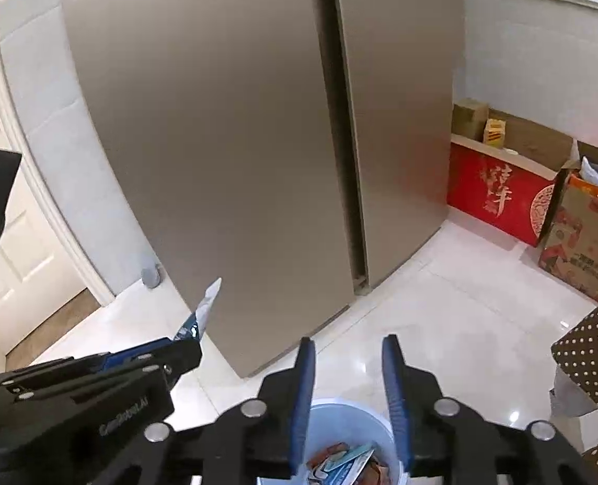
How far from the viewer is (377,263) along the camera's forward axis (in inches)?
36.98

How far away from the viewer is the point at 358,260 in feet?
2.99

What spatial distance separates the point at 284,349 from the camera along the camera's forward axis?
854mm

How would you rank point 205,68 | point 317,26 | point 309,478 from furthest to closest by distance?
point 309,478
point 317,26
point 205,68

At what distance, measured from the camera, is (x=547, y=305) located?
2.578ft

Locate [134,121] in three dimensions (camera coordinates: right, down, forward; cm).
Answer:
(-24.8, -18.0, 40.9)

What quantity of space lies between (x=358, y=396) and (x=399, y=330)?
23.4 cm

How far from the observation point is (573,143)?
82.0 centimetres

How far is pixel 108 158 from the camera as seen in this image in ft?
1.35

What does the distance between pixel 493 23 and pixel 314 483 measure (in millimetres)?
1560

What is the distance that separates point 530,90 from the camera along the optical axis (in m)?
0.88

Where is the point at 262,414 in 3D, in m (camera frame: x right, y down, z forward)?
(-0.011, 0.046, 0.079)

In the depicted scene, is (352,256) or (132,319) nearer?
(352,256)

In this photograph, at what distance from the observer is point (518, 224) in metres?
1.00

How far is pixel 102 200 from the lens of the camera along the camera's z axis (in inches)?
41.88

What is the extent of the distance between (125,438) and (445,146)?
1076 millimetres

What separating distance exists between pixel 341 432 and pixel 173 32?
30.22 inches

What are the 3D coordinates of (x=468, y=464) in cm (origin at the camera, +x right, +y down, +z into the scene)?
(3.7, 5.0, 5.3)

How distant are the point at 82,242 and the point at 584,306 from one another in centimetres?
183.5

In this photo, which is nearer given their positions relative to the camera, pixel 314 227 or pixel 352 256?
pixel 314 227

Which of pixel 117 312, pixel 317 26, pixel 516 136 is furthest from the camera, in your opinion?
pixel 117 312

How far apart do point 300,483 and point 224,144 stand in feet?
2.29
